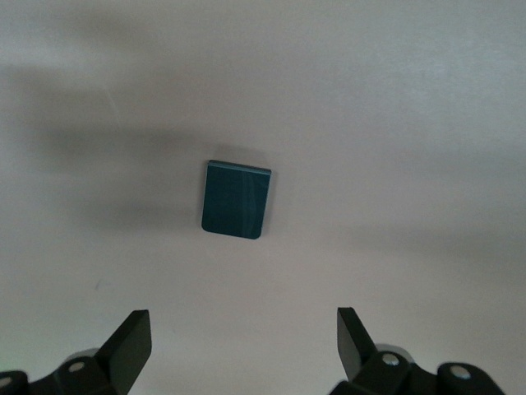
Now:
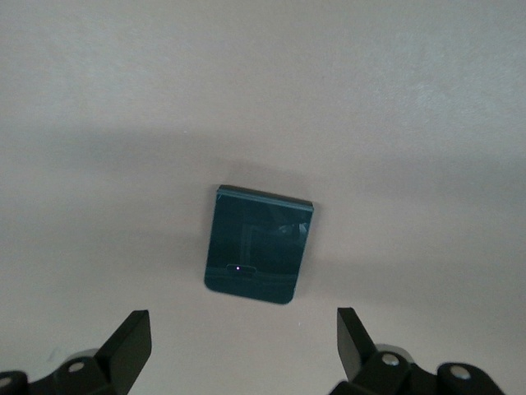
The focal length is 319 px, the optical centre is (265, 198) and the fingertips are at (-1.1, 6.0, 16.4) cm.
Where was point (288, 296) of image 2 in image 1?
[258, 233]
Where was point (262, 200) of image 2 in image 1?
[238, 168]
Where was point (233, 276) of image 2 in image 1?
[220, 220]
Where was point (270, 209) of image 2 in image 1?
[243, 175]
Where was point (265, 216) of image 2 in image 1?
[240, 180]
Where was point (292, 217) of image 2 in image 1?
[257, 180]
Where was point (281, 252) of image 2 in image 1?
[251, 204]
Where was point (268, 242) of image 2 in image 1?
[242, 197]
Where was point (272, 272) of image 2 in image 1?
[246, 217]
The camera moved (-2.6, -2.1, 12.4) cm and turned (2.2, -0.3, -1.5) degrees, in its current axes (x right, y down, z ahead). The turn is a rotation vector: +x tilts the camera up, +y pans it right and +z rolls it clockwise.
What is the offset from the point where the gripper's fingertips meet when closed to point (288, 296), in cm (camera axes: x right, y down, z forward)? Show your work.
Match in image 1: (258, 233)
Lens distortion: small
With the camera's turn undone = (258, 233) rotated by (-2.2, 0.3, 1.5) degrees = (259, 245)
Parallax in y = 245 - 296 = -51 px
Pixels from centre = 245 - 198 = 47 px
Depth = (focal length * move down - pixels from centre * move ahead) / parallax = (319 * (-2.1) - 47 * 12.4) / (-51) = (-669.9 - 582.8) / (-51) = -1252.7 / (-51) = 24.6 cm
Right of the camera = (x - centre x) * depth / focal length = (288 - 265) * 24.6 / 319 = 1.8 cm
Down from the camera = (y - centre y) * depth / focal length = (296 - 198) * 24.6 / 319 = 7.6 cm
Offset = (right, down, depth) - fingertips = (1.8, 7.6, 24.6) - (-1.1, 6.0, 16.4) = (2.9, 1.6, 8.2) cm
Between the fingers? no
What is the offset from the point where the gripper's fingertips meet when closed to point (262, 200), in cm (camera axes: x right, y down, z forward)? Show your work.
Match in image 1: (238, 168)
Lens distortion: small
With the camera's turn undone = (238, 168) rotated by (-2.2, 0.3, 1.5) degrees = (240, 180)
Parallax in x = 240 - 262 = -22 px
Pixels from centre = 240 - 265 = -25 px
Depth = (focal length * move right - pixels from centre * move ahead) / parallax = (319 * (-2.6) - (-25) * 12.4) / (-22) = (-829.4 - (-310)) / (-22) = -519.4 / (-22) = 23.6 cm
Right of the camera = (x - centre x) * depth / focal length = (262 - 265) * 23.6 / 319 = -0.2 cm
Down from the camera = (y - centre y) * depth / focal length = (200 - 198) * 23.6 / 319 = 0.1 cm
Offset = (right, down, depth) - fingertips = (-0.2, 0.1, 23.6) - (-1.1, 6.0, 16.4) = (0.9, -5.9, 7.2) cm
Between the fingers? no
